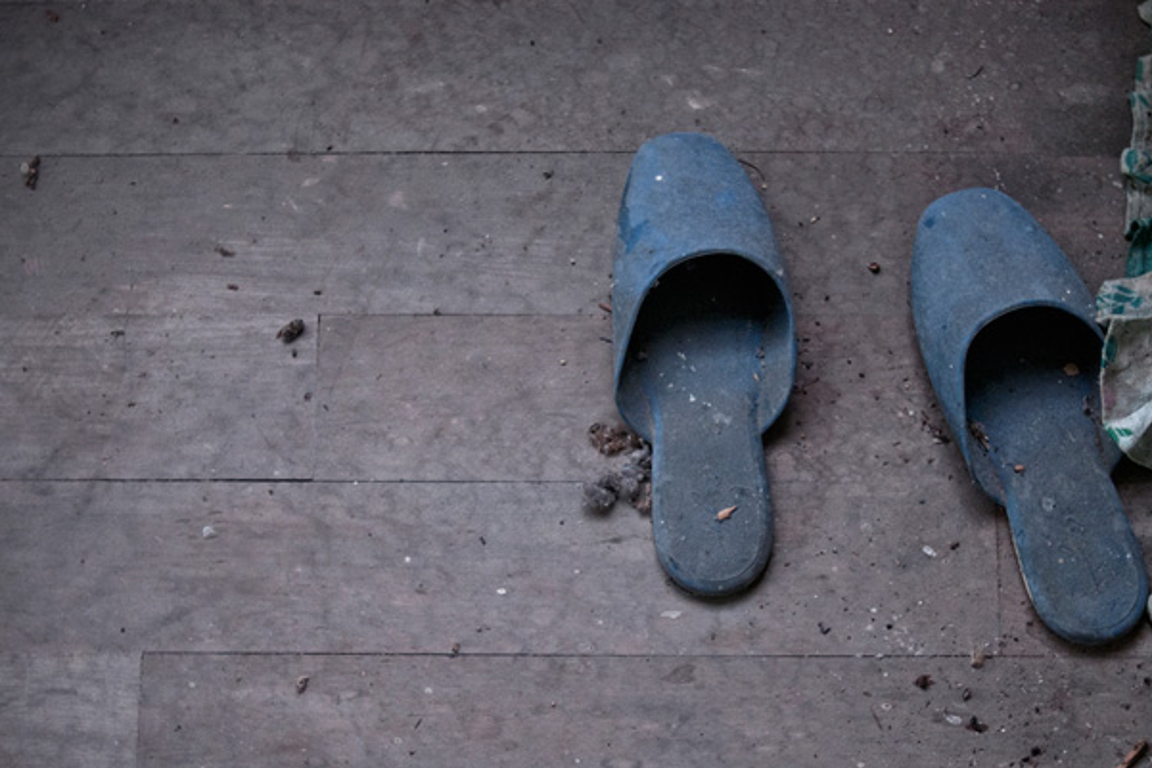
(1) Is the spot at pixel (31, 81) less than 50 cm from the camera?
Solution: nope
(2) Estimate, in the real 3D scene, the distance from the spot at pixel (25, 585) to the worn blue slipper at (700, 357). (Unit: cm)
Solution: 37.8 cm
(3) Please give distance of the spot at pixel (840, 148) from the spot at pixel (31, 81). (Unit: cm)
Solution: 45.7 cm
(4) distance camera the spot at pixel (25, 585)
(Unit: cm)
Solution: 90.7 cm
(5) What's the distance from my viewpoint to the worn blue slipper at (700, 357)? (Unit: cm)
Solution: 91.7 cm
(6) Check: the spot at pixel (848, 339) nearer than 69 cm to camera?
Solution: nope
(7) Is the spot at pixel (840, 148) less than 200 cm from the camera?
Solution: yep
